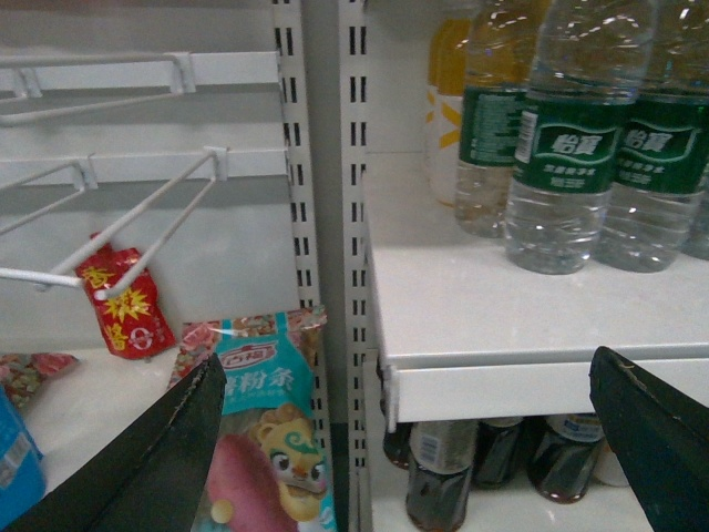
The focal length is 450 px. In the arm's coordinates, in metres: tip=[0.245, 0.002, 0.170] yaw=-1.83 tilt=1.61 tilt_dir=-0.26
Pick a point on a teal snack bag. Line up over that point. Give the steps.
Teal snack bag: pixel (267, 484)
Where the gripper would land: below the image
Error right in the image ≈ -0.098 m
Error up in the image ≈ 0.182 m
Image right, in the arm's axes = (cos(yaw), sin(yaw)) = (cos(-1.83), sin(-1.83)) = (-0.256, -0.967)
Image up, in the arm's axes = (-sin(yaw), cos(yaw)) = (0.967, -0.256)
Move = error right · image right + error up · image up = -0.098 · (-0.256, -0.967) + 0.182 · (0.967, -0.256) = (0.201, 0.048) m
New position = tip + move = (0.245, 0.002) + (0.201, 0.048) = (0.446, 0.050) m
Length of the move = √(0.201² + 0.048²) = 0.207 m
Lined up before the move (within 0.02 m)? 0.207 ≥ 0.02, so no
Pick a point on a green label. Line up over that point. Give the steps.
Green label: pixel (491, 111)
Where the gripper would land: below the image
Error right in the image ≈ 0.085 m
Error up in the image ≈ 0.264 m
Image right, in the arm's axes = (cos(yaw), sin(yaw)) = (cos(-1.83), sin(-1.83)) = (-0.256, -0.967)
Image up, in the arm's axes = (-sin(yaw), cos(yaw)) = (0.967, -0.256)
Move = error right · image right + error up · image up = 0.085 · (-0.256, -0.967) + 0.264 · (0.967, -0.256) = (0.234, -0.150) m
New position = tip + move = (0.245, 0.002) + (0.234, -0.150) = (0.479, -0.148) m
Length of the move = √(0.234² + (-0.150)²) = 0.278 m
Lined up before the move (within 0.02 m)? 0.278 ≥ 0.02, so no
